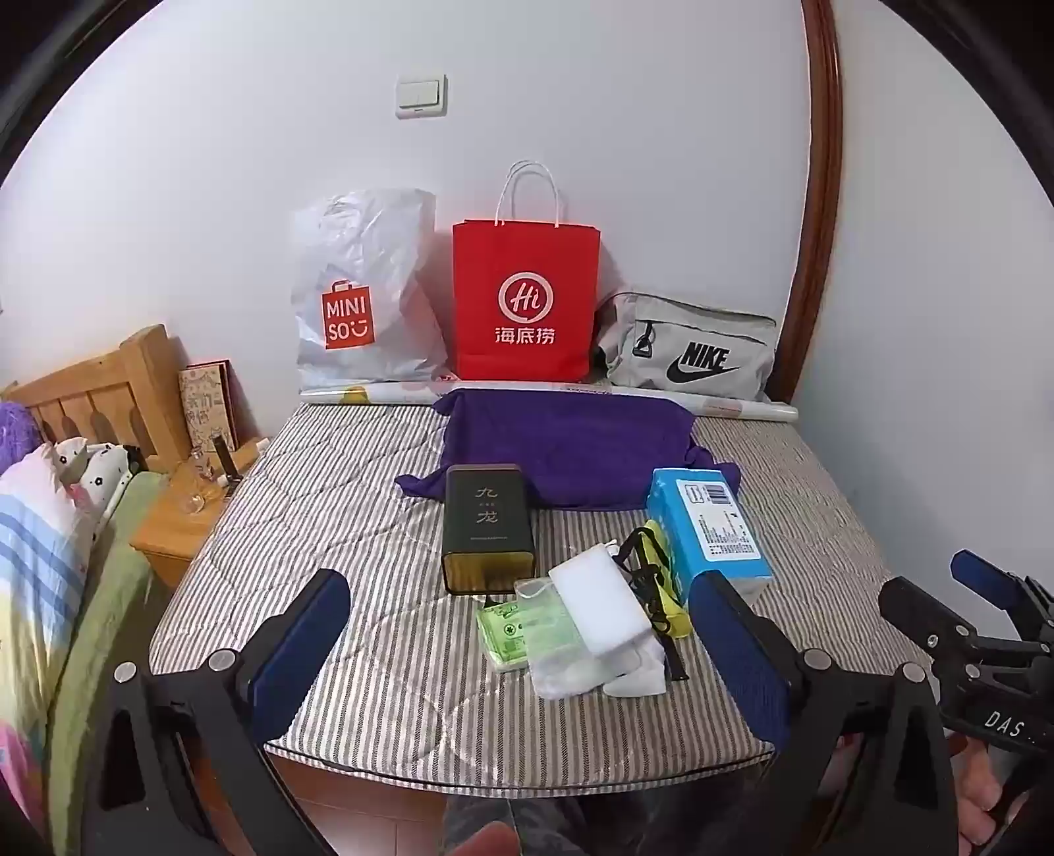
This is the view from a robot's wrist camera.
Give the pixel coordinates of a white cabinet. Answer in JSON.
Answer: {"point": null}
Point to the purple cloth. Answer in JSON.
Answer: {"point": [567, 448]}
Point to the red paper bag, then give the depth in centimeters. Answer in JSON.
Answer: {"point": [524, 303], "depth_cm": 61.2}
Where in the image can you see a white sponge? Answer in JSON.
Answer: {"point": [600, 606]}
